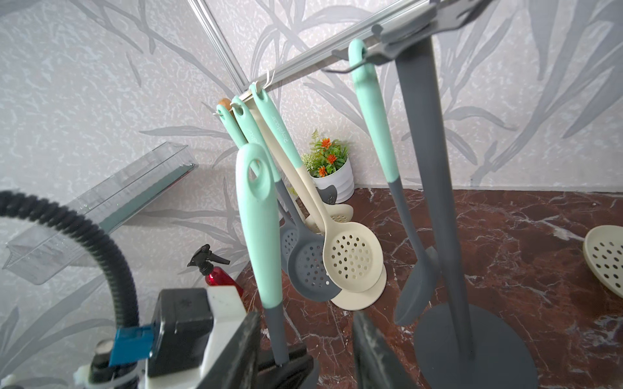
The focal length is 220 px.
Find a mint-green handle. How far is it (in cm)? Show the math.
Position in the image: (256, 192)
Edge pixels: (242, 227), (278, 224)
Apparent size = sqrt((278 - 242)**2 + (227 - 224)**2) = 36 px
True size ~ 1.9 cm
Depth = focal length * true size / apparent size = 220 * 1.9 / 36 = 11.6 cm
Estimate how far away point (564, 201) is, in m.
0.40
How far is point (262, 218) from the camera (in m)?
0.11
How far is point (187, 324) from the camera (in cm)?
11.2
